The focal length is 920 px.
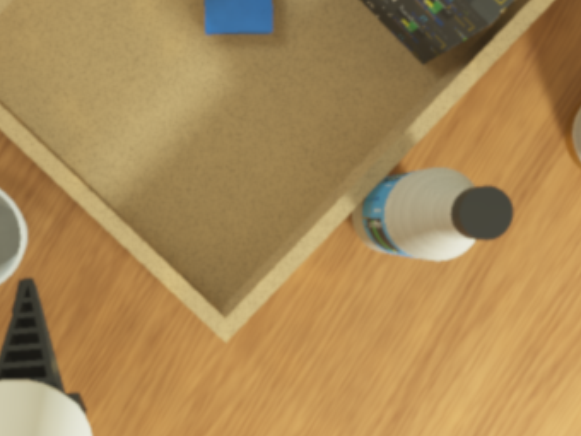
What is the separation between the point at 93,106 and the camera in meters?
0.71

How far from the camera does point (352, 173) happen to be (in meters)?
0.72

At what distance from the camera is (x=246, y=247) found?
0.72 meters

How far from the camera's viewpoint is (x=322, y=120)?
0.73 metres

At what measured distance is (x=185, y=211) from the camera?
2.356ft

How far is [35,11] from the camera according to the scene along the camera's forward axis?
70.4cm

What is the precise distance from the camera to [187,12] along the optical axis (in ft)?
2.36

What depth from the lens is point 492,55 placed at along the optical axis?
0.67 m
